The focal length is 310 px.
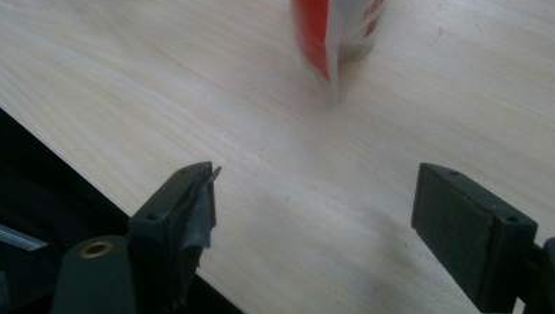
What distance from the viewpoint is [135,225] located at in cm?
6.2

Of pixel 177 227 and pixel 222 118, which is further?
pixel 222 118

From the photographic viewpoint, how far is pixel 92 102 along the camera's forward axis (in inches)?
6.29

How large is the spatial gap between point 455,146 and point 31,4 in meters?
0.260

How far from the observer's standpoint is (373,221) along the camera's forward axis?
120 mm

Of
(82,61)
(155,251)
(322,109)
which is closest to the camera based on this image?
(155,251)

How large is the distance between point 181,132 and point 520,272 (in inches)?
5.22

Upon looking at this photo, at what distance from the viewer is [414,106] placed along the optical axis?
0.465ft

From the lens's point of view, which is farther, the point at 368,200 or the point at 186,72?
the point at 186,72

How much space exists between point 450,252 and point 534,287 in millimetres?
18

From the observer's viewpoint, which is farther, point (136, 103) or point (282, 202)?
point (136, 103)

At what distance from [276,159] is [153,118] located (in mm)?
65

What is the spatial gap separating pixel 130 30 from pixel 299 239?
15.3 centimetres

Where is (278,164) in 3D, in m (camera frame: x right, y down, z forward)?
(0.000, 0.003, 0.135)

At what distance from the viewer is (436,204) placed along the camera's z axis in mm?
82

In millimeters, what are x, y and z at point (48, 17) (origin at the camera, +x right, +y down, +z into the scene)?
(-140, -86, 192)

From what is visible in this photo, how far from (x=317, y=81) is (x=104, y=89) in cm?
11.1

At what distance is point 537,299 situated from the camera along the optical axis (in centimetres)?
5.8

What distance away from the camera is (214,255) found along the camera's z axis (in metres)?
0.120

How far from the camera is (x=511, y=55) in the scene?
150mm

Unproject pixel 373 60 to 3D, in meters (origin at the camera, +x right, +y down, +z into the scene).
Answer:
(0.049, -0.049, 0.155)

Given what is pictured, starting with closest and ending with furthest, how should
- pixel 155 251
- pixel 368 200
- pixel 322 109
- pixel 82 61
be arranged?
pixel 155 251 → pixel 368 200 → pixel 322 109 → pixel 82 61

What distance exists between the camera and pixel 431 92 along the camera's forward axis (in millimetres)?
144
